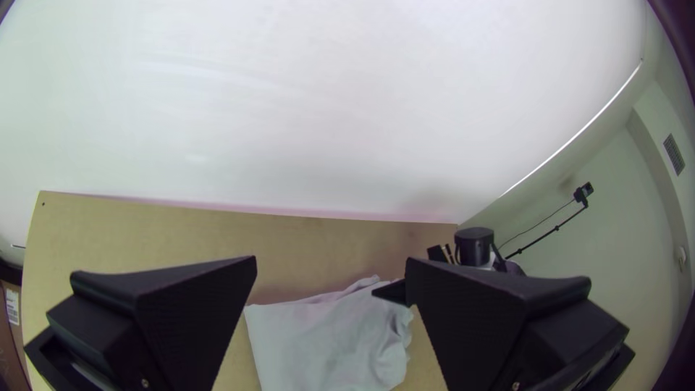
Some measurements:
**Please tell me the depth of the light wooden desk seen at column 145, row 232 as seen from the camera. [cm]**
32.6

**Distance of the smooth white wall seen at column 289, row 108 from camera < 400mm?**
yes

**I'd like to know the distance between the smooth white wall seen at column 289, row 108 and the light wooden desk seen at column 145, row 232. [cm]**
30.6

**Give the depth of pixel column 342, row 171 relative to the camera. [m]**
0.464

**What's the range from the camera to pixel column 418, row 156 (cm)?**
49.5

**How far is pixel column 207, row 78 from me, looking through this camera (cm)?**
23.9

